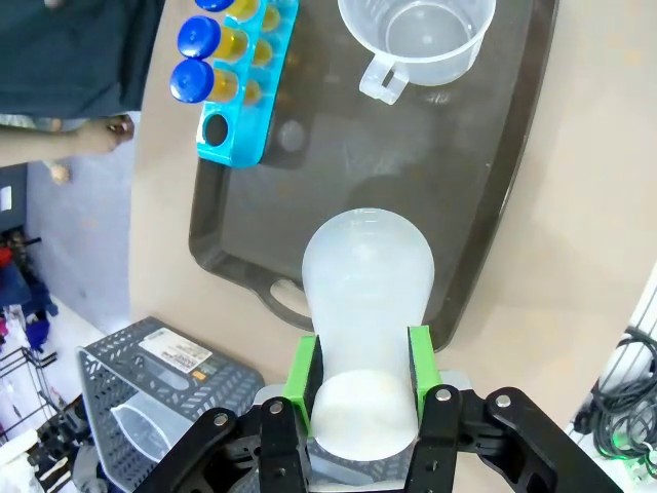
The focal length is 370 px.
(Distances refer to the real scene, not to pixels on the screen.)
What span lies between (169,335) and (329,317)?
375 mm

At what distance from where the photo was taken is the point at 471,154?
0.982 feet

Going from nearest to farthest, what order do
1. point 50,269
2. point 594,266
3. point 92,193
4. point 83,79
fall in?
point 594,266 → point 83,79 → point 92,193 → point 50,269

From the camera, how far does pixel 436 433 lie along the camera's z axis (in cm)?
8.7

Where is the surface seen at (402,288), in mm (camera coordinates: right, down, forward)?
(35, 17, 174)

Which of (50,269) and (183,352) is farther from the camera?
(50,269)

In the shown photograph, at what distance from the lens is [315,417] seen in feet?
0.366

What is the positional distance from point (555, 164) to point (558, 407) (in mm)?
264

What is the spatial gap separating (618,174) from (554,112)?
8.4 centimetres

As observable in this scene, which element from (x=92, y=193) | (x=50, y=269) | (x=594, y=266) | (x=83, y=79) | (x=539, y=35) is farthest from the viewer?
(x=50, y=269)

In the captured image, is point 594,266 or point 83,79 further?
point 83,79

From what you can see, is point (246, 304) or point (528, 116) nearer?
point (528, 116)

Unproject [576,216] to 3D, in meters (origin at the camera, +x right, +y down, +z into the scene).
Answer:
(0.224, -0.033, 0.287)

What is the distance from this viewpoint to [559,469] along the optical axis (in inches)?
2.61

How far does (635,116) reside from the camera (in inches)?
9.45

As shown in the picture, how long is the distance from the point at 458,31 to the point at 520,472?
321 millimetres

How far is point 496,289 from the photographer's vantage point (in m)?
0.329

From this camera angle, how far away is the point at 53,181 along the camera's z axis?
184.4 cm

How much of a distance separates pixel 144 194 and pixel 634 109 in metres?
0.552

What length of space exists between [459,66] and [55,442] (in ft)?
4.346

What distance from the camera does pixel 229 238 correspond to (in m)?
0.399

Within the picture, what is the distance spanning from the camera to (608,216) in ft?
0.904

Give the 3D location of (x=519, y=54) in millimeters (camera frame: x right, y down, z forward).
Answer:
(164, -170, 261)
